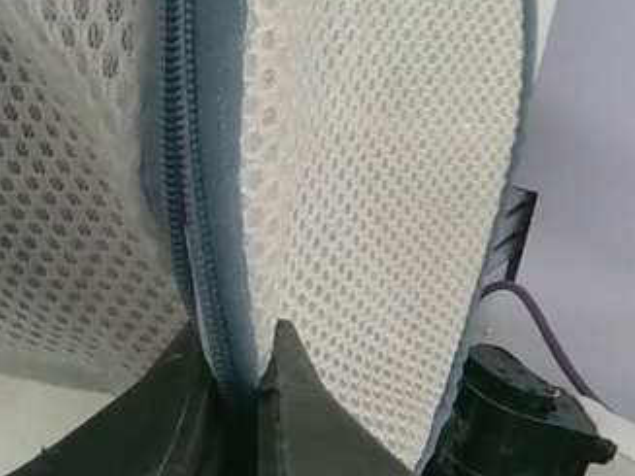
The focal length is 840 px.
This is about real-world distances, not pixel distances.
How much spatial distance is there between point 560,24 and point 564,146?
4.02 inches

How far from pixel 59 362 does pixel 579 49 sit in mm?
614

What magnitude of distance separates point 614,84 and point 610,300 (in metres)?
0.186

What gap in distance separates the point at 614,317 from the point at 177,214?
2.260 ft

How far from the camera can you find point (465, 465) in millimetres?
447

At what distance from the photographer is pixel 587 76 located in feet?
2.297

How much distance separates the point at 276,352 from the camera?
0.393 ft

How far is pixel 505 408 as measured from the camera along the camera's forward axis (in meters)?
0.440

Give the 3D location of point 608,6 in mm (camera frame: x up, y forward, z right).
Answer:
(183, 676, 230)

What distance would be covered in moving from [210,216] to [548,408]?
0.371 m

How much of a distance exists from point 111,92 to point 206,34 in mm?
17

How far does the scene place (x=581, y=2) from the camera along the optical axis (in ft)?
2.252

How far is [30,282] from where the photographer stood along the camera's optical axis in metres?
0.158

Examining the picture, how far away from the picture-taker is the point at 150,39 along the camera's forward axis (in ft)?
0.386

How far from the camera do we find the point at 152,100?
0.119 metres

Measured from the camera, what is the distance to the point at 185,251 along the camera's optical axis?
11.9 cm

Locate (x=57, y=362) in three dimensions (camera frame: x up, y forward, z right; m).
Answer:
(-0.026, 0.174, -0.055)

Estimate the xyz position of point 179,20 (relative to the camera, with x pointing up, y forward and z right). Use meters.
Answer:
(0.030, 0.115, -0.019)
